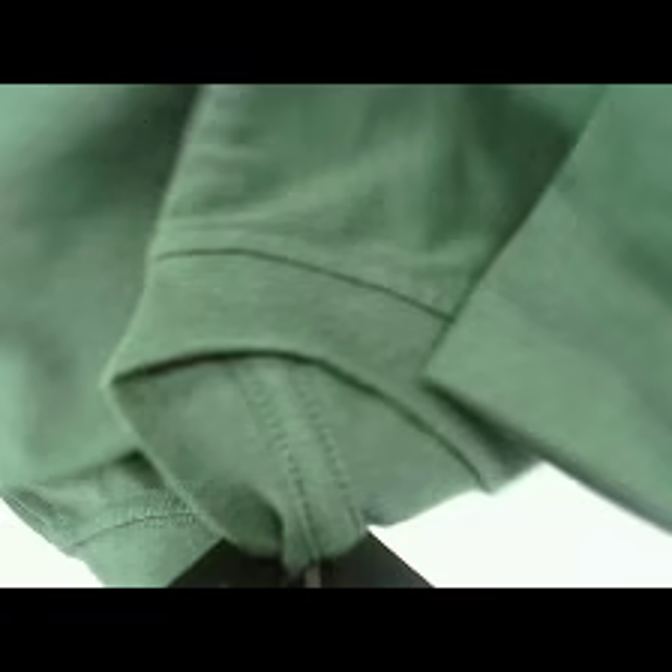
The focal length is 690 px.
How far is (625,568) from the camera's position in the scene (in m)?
0.180

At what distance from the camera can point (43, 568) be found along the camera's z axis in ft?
1.052

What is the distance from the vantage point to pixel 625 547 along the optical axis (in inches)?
7.03

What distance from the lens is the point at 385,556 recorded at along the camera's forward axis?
144 mm

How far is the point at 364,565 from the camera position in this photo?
13.9 centimetres
